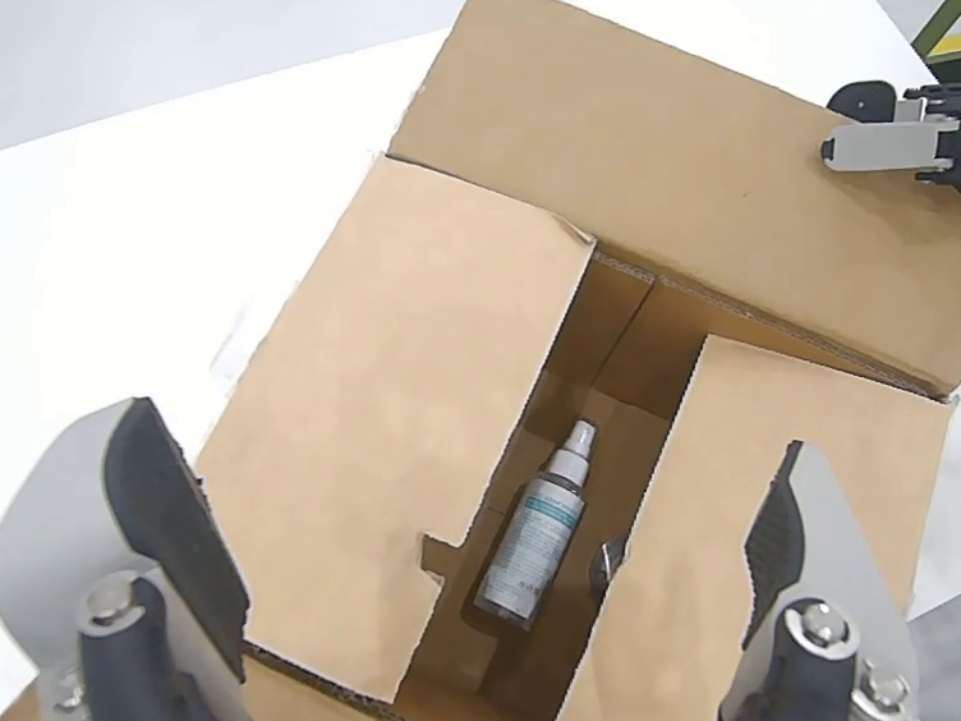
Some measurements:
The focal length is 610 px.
[INFO] required jaw opening for the spray bottle (centimetres): 4
[INFO] the spray bottle measured length (centimetres): 14
[INFO] camera range to the spray bottle (centimetres): 37
